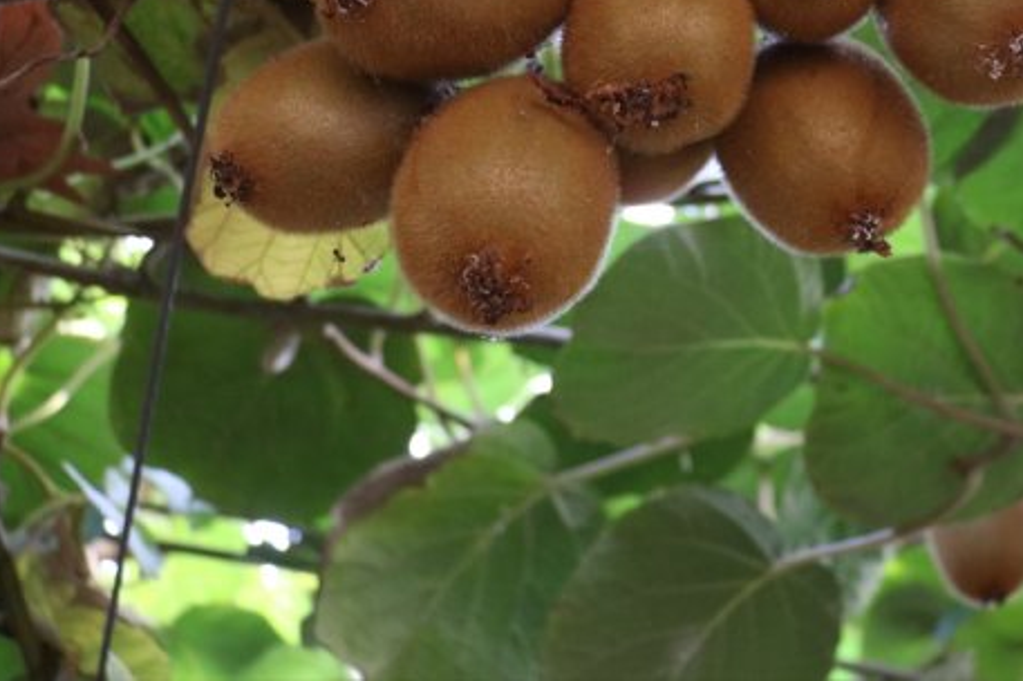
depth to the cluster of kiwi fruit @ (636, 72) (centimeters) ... 56.6
